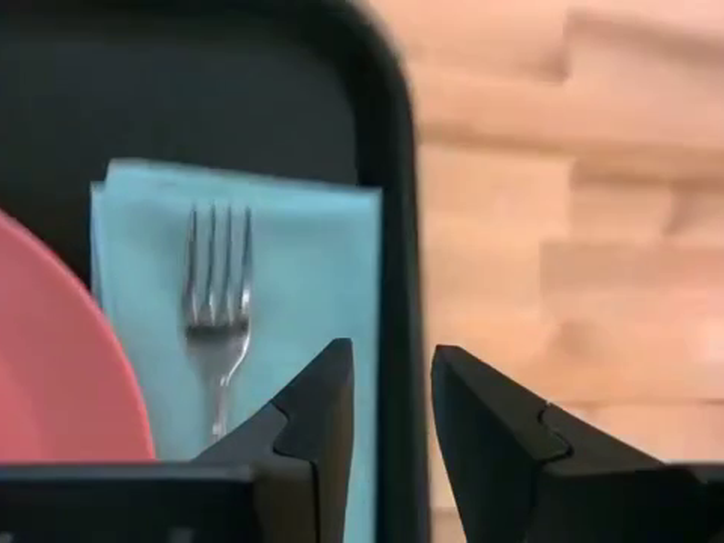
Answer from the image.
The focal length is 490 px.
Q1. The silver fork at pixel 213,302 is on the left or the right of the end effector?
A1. Left.

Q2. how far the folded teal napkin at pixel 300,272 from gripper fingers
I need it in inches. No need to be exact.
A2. 4 inches.

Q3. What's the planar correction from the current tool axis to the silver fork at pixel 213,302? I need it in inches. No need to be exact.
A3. 3 inches left, then 1 inch down.

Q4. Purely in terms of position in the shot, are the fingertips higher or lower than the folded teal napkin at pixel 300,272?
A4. In the shot, the fingertips appear lower than the folded teal napkin at pixel 300,272.

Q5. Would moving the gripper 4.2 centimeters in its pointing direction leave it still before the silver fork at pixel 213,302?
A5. Yes.

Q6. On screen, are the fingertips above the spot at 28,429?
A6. Yes.

